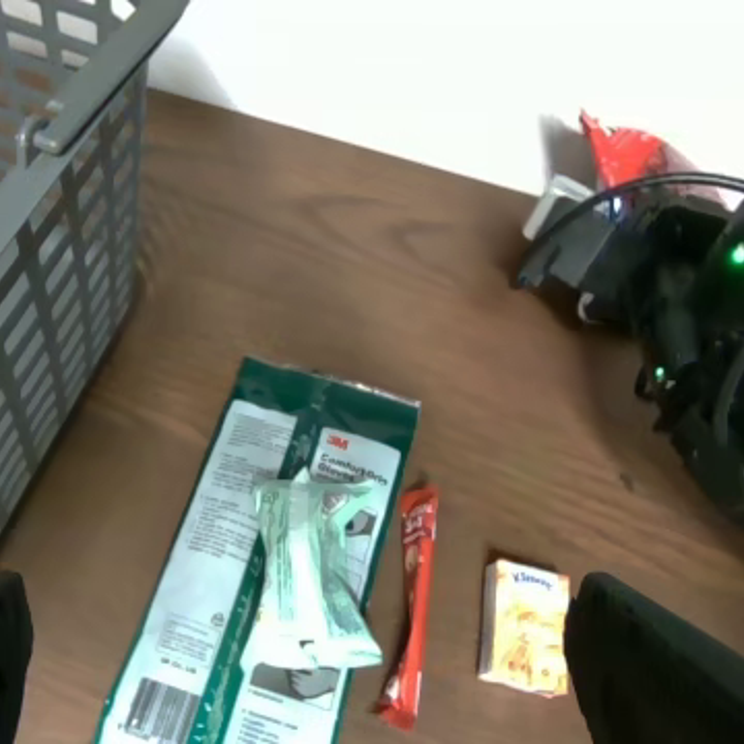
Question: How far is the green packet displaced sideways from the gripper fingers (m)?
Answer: 0.009 right

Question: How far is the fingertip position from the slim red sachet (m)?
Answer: 0.353

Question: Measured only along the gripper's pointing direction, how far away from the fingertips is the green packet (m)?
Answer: 0.359

